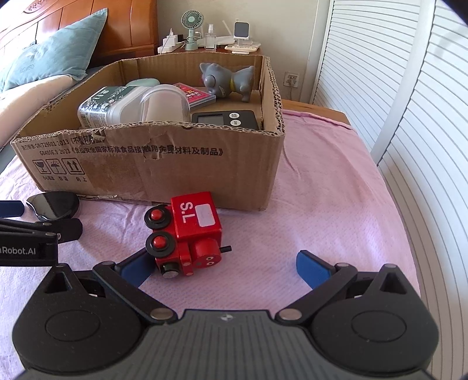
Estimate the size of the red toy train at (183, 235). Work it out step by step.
Physical size ≈ 4.8 cm
Edges: (170, 201), (196, 267)
Apparent size = √((196 − 170)² + (267 − 201)²) = 71 px
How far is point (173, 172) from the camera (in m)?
0.148
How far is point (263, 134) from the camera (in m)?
0.119
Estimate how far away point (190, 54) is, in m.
0.284
